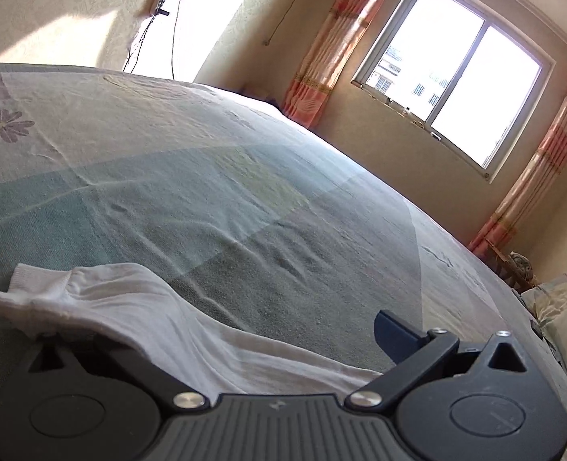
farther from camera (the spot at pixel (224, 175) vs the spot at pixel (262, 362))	The spot at pixel (224, 175).
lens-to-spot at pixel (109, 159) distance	0.30 m.
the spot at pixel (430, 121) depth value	2.15 m.
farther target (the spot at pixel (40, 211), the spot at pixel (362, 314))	The spot at pixel (362, 314).
